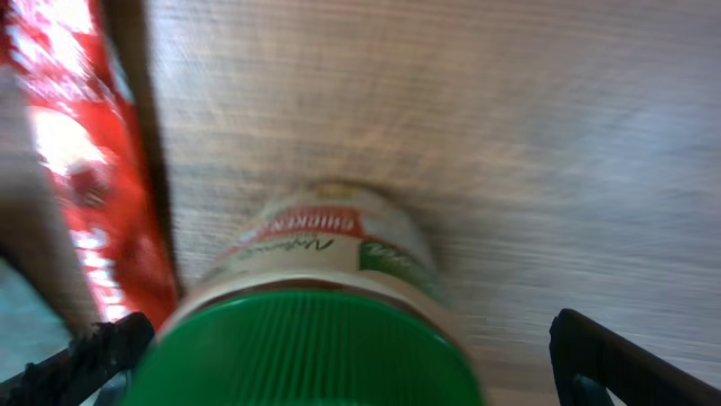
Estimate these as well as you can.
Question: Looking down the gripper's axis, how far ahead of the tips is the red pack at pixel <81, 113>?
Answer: Looks like 1.1 inches.

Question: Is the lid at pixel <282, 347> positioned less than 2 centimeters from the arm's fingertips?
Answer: No

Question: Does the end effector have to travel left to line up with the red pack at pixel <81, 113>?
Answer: Yes

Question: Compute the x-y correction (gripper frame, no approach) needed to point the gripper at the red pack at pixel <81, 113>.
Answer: Go 2.9 inches to the left and 2.0 inches up.

